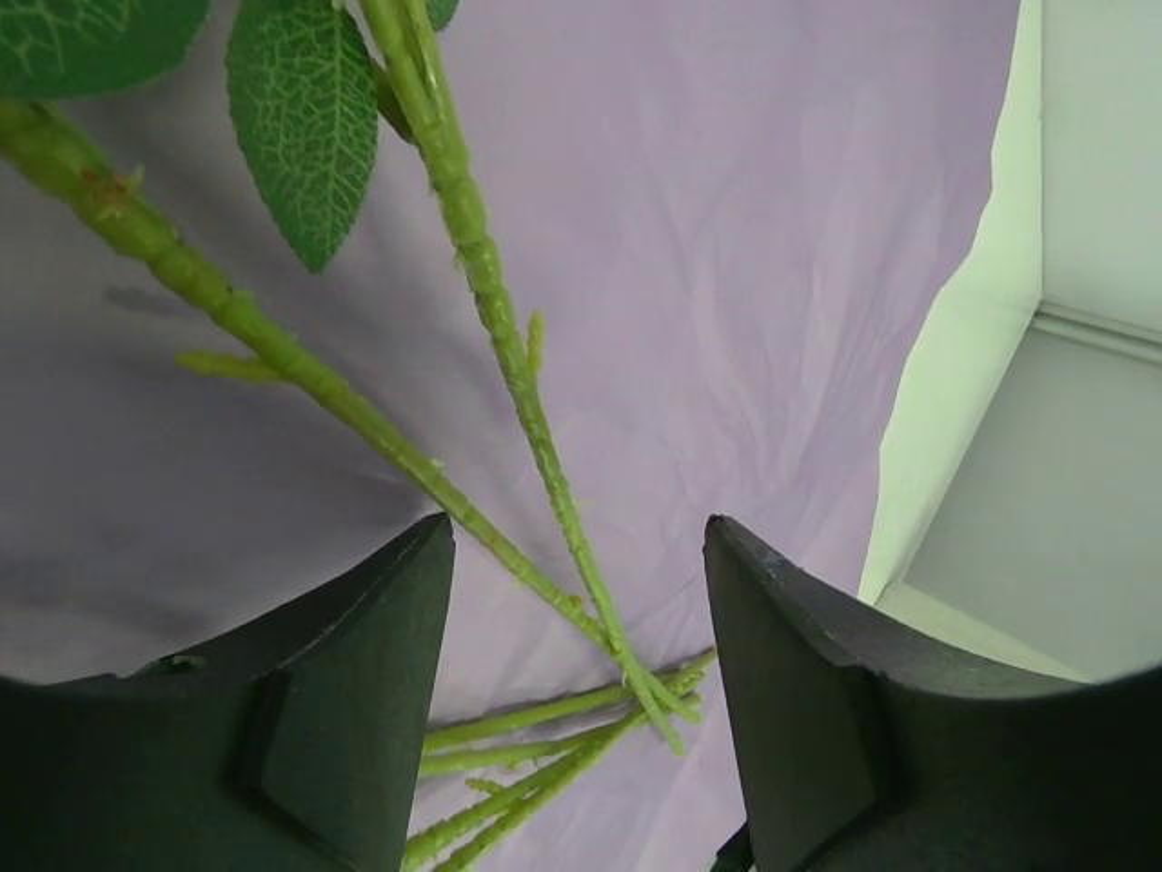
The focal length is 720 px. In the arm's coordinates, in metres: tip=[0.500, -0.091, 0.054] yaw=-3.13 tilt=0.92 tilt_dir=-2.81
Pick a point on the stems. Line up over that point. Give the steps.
Stems: at (527, 391)
Going straight down, the gripper lands at: (469, 469)
Gap right in the picture: about -0.005 m, ignoring height (the point only appears right of the landing spot because of the viewpoint)
Gap up in the picture: about 0.033 m
Picture right, in the arm's axes = (cos(yaw), sin(yaw)) = (cos(-3.13), sin(-3.13)) = (-1.000, -0.012)
Picture up, in the arm's axes = (-sin(yaw), cos(yaw)) = (0.012, -1.000)
Move = gap right * picture right + gap up * picture up = -0.005 * (-1.000, -0.012) + 0.033 * (0.012, -1.000) = (0.005, -0.033) m
Target = tip + move = (0.500, -0.091) + (0.005, -0.033) = (0.505, -0.124) m
Length of the move = sqrt(0.005^2 + (-0.033)^2) = 0.033 m
Lined up before moving (within 0.02 m)? 0.033 >= 0.02, so no
